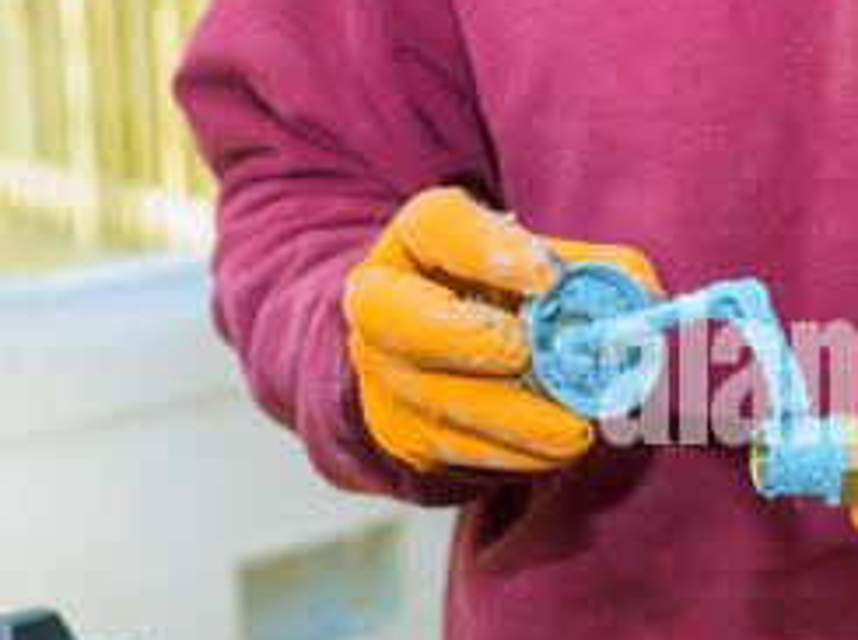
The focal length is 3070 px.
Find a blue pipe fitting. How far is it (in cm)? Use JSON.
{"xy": [583, 354], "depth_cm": 110.8}
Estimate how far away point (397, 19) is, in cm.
127.6
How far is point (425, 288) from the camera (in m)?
1.109
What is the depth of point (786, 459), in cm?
102.9
